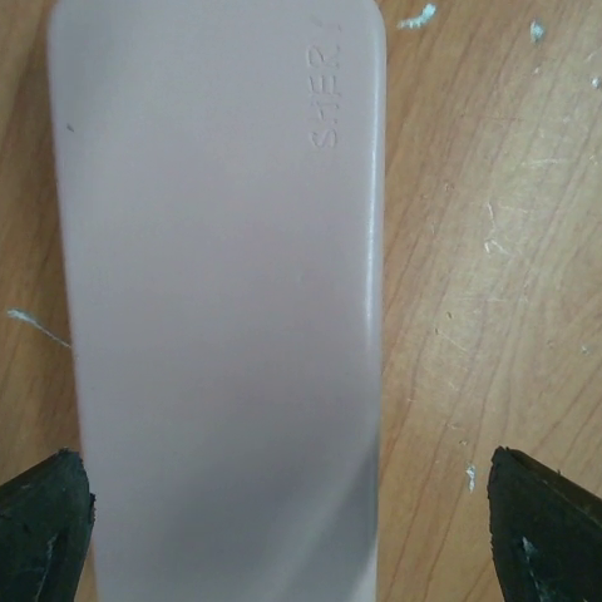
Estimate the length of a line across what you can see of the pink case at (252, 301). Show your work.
Real size ≈ 6.5 cm
Endpoints: (69, 301), (379, 301)
Apparent size = 379 - 69 = 310 px
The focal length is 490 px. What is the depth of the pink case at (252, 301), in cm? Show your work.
Distance from the camera = focal length · real size / apparent size = 490 · 6.5 / 310 = 10.3 cm
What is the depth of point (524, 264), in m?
0.140
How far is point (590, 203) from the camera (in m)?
0.138
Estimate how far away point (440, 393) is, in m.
0.146
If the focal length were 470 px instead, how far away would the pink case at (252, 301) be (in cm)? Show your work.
Distance from the camera = focal length · real size / apparent size = 470 · 6.5 / 310 = 9.9 cm
